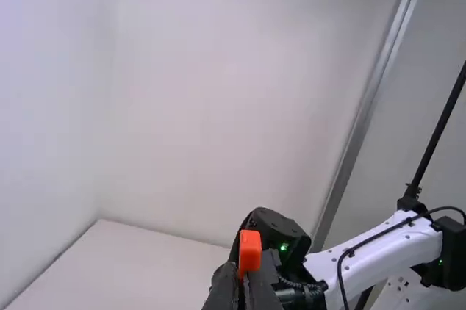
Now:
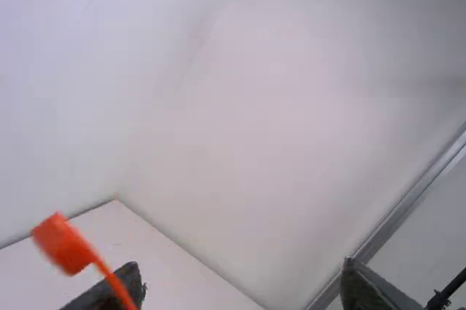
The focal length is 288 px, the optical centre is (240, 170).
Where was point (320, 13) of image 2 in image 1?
out of view
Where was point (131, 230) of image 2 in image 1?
[126, 240]
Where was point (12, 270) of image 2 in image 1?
out of view
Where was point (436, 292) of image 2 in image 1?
[408, 185]
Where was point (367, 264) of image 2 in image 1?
[346, 186]
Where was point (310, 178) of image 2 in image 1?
[270, 129]
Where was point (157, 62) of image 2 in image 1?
[78, 74]
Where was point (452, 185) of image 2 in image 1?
[396, 87]
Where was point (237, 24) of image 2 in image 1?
[143, 6]
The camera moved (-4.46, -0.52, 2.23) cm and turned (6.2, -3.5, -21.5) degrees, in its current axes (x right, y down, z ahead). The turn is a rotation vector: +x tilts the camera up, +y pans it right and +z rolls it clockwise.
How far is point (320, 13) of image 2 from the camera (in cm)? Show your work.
In image 1: out of view, so can't triangulate
Depth by eye ≈ 83.4 cm
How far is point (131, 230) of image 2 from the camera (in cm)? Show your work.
In image 1: (126, 240)
Lens distortion: small
Without the rotation = (126, 240) rotated by (-6.2, 3.5, 21.5) degrees = (120, 227)
Shift in x = 120 - 131 = -11 px
Pixels from centre = 120 - 240 = -120 px
Depth = (focal length · move right - pixels from centre · move ahead) / shift = (288 · (-4.46) - (-120) · 2.23) / (-11) = (-1284.48 - (-267.6)) / (-11) = -1016.88 / (-11) = 92.4 cm
